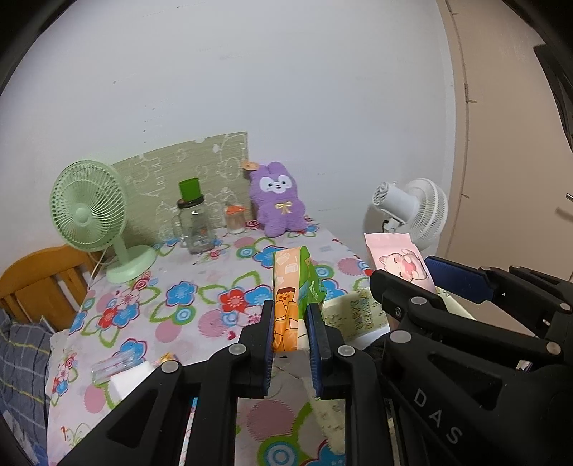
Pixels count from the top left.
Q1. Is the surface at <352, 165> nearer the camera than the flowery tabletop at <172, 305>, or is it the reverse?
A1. flowery tabletop at <172, 305>

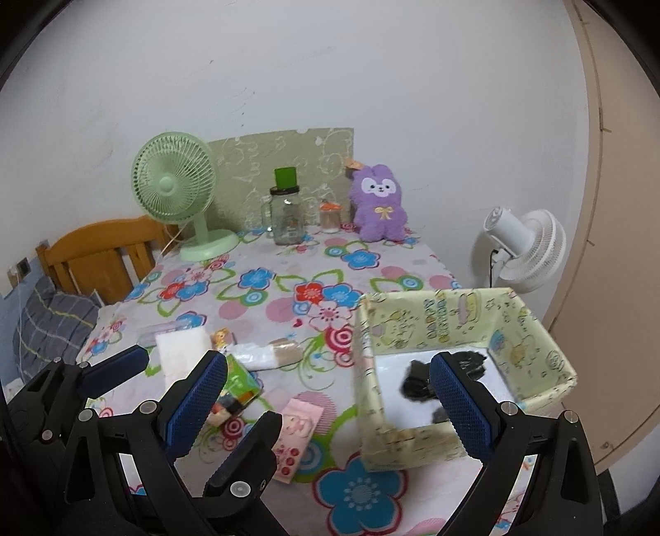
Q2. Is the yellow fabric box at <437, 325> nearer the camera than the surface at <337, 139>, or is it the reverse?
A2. yellow fabric box at <437, 325>

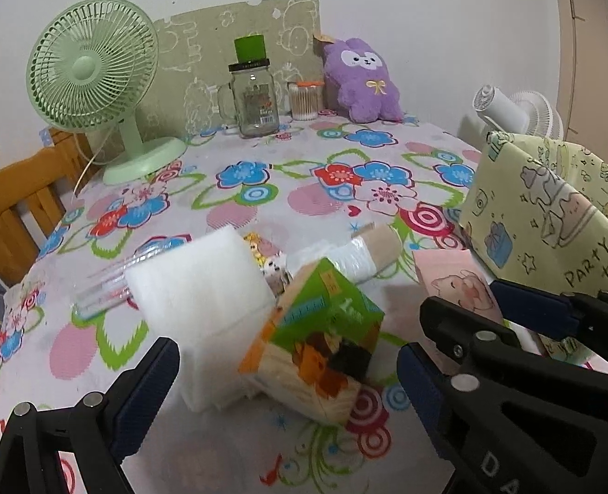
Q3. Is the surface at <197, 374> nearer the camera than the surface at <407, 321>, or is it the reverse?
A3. surface at <197, 374>

